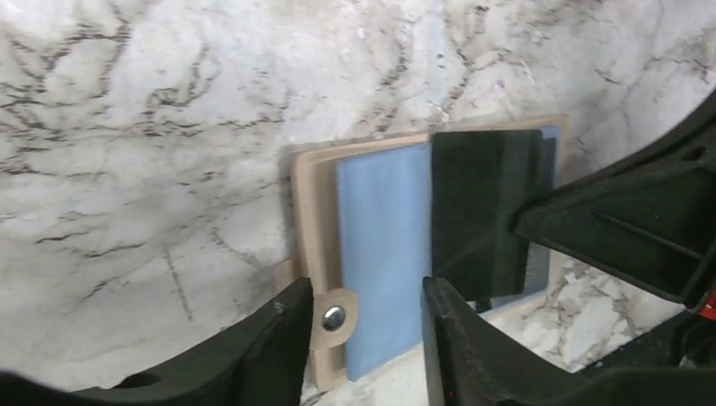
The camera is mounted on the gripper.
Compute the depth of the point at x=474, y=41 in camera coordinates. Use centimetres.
About 22.2 centimetres.
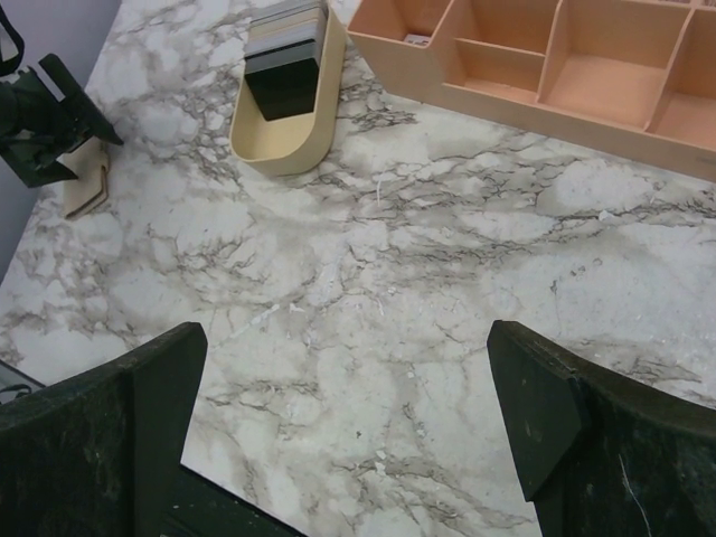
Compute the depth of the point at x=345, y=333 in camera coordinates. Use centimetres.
About 43.0 centimetres.
